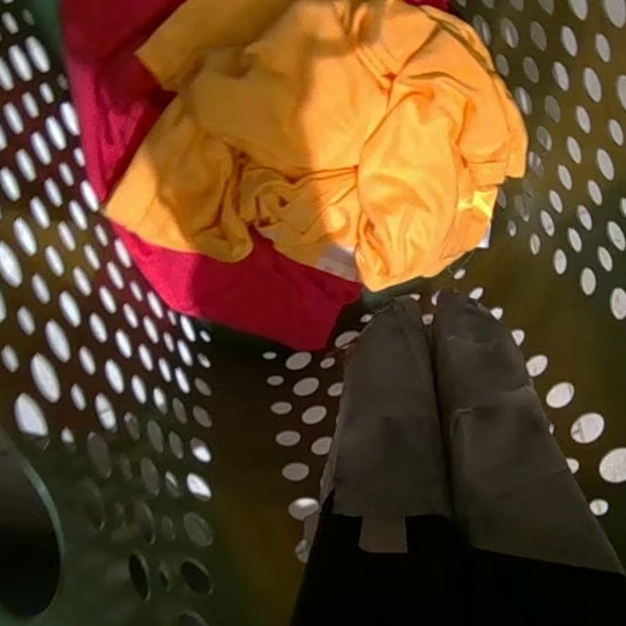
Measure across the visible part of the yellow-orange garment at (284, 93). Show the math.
Physical size ≈ 23.2 cm
Opposite edges: (145, 64), (524, 143)
Apparent size = √((524 − 145)² + (143 − 64)²) = 387 px
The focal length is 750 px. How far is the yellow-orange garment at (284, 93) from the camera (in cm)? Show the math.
Depth = focal length × physical size / apparent size = 750 × 23.2 / 387 = 45.0 cm
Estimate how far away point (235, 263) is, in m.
0.468
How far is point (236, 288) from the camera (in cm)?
47.9
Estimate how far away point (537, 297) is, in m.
0.481
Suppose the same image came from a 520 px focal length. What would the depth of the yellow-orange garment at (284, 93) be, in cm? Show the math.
Depth = focal length × physical size / apparent size = 520 × 23.2 / 387 = 31.2 cm
